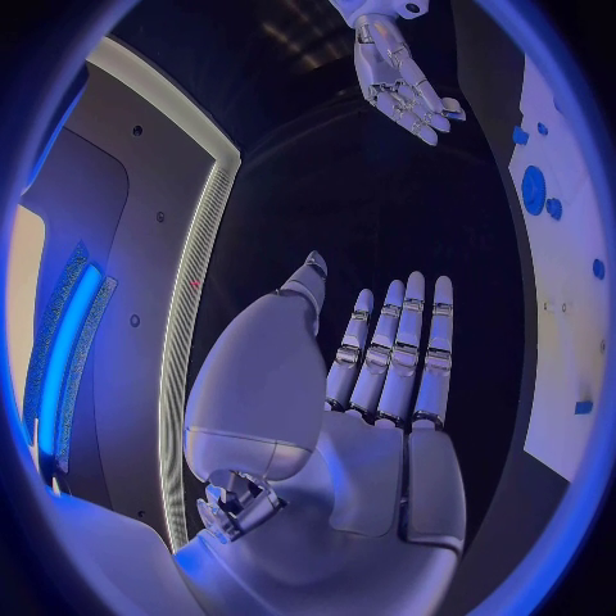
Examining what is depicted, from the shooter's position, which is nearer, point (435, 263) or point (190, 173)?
point (435, 263)

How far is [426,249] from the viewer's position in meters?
0.428

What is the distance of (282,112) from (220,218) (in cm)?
94.6

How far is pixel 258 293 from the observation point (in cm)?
79.7

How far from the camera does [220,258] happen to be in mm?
1167

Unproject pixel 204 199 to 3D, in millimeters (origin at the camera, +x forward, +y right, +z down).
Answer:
(1266, -927, -767)

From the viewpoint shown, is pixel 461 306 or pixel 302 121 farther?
pixel 302 121

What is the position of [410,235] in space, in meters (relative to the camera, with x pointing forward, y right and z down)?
(0.463, 0.302, -0.177)

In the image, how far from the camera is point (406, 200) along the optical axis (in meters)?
0.489

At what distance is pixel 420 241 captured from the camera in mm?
442

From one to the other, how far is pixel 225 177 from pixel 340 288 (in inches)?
63.52

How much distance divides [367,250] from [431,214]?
9.05 inches

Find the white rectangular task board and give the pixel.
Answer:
(565, 295)

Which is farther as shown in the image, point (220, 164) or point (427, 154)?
point (220, 164)

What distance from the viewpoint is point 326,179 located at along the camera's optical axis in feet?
2.356

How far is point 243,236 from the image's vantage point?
1.031 meters

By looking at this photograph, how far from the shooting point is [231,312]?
35.25 inches

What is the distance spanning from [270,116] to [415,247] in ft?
5.162
